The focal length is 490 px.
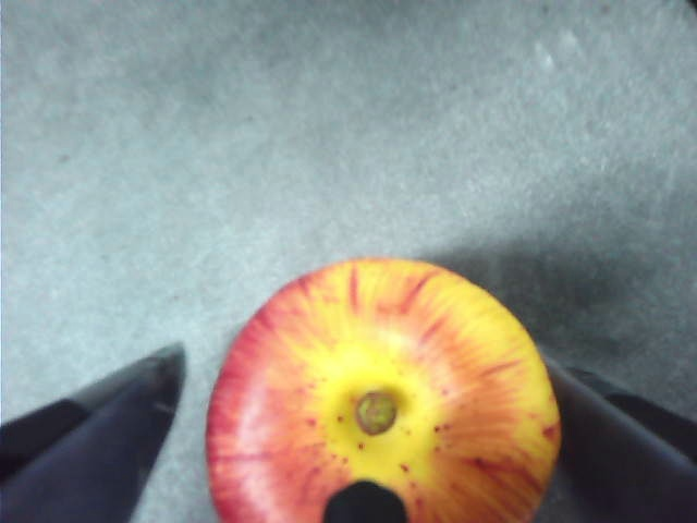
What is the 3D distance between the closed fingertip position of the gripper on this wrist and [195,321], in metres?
0.052

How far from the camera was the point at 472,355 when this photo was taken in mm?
84

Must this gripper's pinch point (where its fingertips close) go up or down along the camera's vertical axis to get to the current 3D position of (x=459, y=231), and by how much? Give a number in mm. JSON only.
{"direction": "up", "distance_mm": 35}

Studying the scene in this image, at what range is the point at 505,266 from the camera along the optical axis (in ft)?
0.492

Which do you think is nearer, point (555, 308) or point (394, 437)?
point (394, 437)

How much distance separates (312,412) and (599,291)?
0.105 m

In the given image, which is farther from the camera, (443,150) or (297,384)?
(443,150)

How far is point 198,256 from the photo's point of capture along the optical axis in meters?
0.152

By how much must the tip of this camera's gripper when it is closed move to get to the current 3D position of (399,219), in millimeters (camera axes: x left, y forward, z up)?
(-13, 19, 39)

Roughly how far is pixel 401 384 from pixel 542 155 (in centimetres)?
10.2

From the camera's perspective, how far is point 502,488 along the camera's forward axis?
81 millimetres

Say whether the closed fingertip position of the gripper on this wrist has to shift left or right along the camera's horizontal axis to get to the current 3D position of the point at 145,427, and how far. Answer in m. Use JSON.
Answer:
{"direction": "left", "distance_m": 0.047}

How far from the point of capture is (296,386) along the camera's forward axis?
0.084 meters

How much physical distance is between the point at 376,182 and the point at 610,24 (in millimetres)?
92

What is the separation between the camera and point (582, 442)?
10.6 cm

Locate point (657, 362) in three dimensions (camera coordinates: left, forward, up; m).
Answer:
(-0.088, 0.145, -0.030)

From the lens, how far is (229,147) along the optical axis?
157 millimetres

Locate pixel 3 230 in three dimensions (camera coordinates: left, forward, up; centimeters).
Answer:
(11.1, 15.5, 0.9)

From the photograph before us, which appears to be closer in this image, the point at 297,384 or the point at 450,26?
the point at 297,384

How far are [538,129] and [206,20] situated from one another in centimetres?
11.4

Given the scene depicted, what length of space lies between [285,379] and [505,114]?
11.4 cm

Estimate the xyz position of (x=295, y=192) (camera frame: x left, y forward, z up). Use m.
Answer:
(0.019, 0.154, 0.021)

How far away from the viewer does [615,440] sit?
0.315ft

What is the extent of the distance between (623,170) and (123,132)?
158 mm

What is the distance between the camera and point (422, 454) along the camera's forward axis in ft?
0.268
